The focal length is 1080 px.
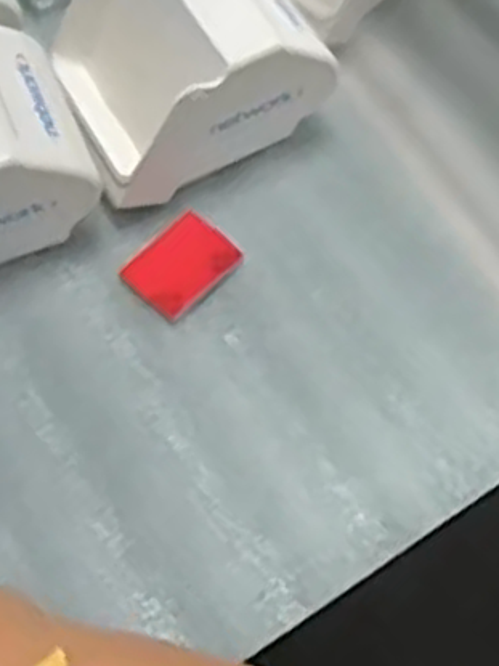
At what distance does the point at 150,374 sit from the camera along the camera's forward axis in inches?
19.70

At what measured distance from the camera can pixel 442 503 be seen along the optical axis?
0.480 meters

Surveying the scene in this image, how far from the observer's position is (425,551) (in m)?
0.457

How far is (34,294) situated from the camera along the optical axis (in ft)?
1.685

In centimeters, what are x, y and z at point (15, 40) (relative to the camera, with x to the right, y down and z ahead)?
(-10.9, -13.6, 49.5)

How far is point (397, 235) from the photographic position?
54.7cm

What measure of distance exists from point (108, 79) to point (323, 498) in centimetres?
23.7

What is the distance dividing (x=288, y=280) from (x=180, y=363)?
6.8 centimetres

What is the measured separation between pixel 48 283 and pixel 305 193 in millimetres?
137

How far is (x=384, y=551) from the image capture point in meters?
0.469

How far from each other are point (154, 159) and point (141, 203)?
2.8 cm

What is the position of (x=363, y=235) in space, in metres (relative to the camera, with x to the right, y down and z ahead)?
(0.056, -0.049, 0.545)

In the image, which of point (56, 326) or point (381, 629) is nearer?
point (381, 629)

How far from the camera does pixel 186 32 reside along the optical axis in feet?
1.717

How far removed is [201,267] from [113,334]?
2.09 inches

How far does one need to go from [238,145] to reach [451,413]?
16.3 centimetres

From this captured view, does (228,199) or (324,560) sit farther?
(228,199)

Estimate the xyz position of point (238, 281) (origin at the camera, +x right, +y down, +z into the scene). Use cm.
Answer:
(-0.6, -2.5, 52.0)

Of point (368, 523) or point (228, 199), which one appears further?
point (228, 199)

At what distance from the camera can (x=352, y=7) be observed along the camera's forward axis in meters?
0.565

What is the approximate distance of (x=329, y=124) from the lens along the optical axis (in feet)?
1.865
